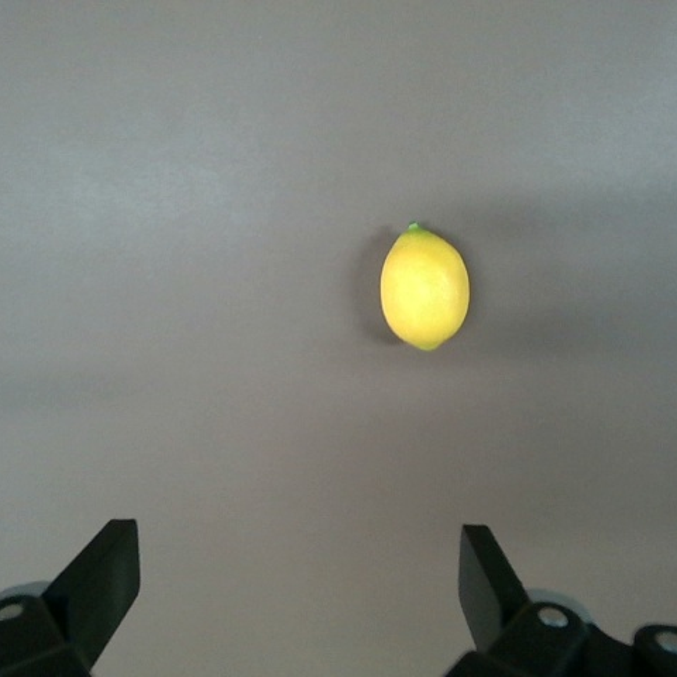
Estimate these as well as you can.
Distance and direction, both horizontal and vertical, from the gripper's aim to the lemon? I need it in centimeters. 7.3 cm to the right, then 9.2 cm up
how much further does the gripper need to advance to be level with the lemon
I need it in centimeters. 22.8 cm
